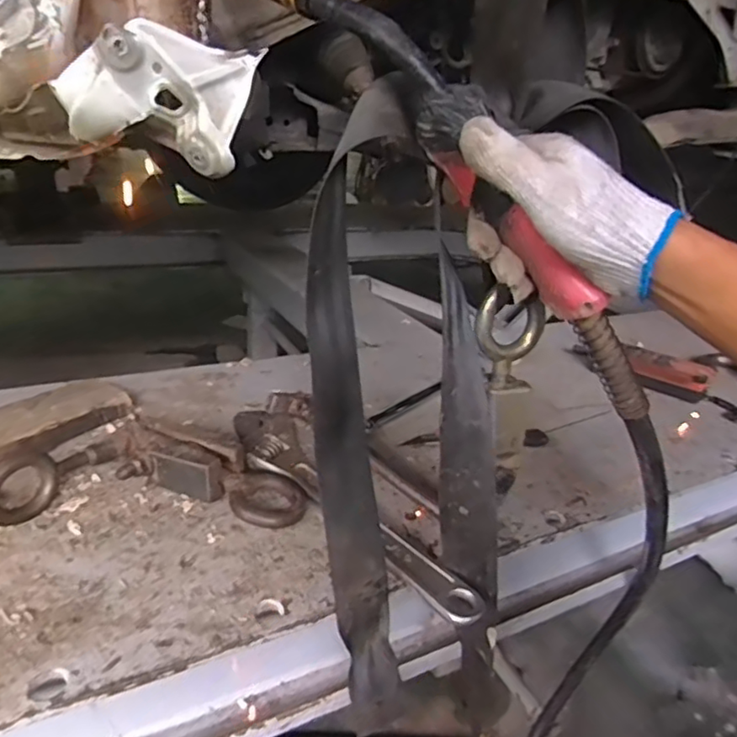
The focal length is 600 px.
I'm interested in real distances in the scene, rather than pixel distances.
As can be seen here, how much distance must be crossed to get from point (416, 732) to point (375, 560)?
65.7cm

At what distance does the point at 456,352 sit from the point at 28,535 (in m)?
0.397

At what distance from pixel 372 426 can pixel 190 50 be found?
459 mm

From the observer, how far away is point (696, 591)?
1.304m

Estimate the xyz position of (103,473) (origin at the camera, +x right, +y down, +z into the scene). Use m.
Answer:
(-0.269, 0.106, 0.614)

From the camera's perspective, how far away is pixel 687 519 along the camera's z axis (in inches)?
33.72

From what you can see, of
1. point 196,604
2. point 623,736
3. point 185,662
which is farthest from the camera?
point 623,736

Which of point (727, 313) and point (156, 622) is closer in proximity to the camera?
point (727, 313)

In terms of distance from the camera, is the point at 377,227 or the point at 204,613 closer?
the point at 204,613

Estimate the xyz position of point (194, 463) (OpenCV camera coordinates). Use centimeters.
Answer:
(-16.3, 8.9, 56.7)

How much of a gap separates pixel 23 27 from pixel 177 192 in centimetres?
158.3

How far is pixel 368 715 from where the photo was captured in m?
0.479

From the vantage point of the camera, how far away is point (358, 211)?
2.169 meters

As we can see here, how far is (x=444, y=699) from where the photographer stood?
3.227 feet

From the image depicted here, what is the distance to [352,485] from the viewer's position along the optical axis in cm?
45.7

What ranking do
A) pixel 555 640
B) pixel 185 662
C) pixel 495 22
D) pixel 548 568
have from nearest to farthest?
1. pixel 495 22
2. pixel 185 662
3. pixel 548 568
4. pixel 555 640

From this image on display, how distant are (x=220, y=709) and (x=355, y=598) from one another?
156 millimetres

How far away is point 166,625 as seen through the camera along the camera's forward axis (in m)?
0.443

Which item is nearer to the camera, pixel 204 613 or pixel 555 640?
pixel 204 613

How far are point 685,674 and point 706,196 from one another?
917 mm

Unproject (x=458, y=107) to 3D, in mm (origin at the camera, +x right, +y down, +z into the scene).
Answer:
(55, -158, 362)

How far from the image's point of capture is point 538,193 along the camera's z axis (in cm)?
34.5

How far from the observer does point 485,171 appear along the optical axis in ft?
1.161
